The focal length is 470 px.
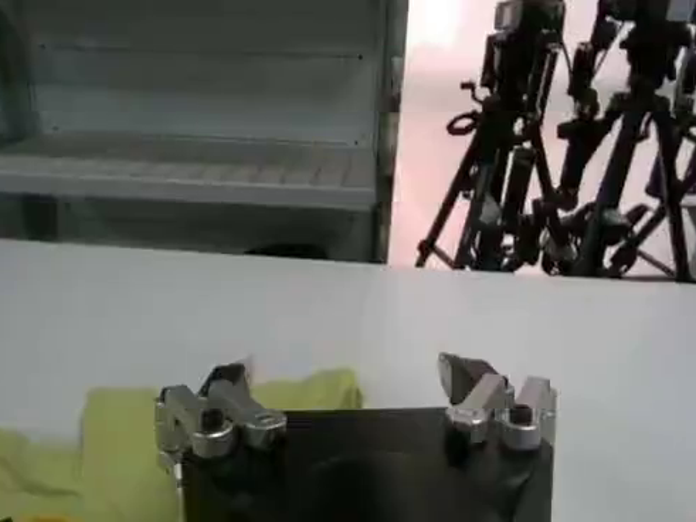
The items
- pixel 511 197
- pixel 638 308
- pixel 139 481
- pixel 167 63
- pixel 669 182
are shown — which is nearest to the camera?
pixel 139 481

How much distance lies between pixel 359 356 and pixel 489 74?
0.85 metres

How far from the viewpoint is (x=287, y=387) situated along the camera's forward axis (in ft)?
0.88

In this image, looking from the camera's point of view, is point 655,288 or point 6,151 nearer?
point 655,288

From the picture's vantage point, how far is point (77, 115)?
3.935ft

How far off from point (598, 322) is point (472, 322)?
0.10 metres

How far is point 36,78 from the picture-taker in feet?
3.85

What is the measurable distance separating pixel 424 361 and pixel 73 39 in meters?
1.25

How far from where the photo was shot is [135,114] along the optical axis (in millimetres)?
1190

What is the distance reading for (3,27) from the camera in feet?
3.62

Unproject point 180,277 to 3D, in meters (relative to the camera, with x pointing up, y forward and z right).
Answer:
(-0.014, 0.391, -0.140)

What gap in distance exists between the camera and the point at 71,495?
20.1 centimetres

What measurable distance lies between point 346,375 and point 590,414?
0.455 feet

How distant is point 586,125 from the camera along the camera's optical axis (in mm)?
907

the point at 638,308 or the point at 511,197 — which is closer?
the point at 638,308

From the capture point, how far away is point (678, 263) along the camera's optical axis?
3.506ft

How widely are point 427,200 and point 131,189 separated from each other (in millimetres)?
740

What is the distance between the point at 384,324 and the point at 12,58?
1.29 meters

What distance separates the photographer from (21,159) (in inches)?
39.37

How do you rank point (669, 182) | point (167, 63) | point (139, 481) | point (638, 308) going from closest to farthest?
1. point (139, 481)
2. point (638, 308)
3. point (669, 182)
4. point (167, 63)

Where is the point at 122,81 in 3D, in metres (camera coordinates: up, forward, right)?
(0.446, 1.162, -0.562)

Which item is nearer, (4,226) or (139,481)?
(139,481)

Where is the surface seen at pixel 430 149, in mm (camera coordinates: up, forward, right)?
(286, 1221, 212)
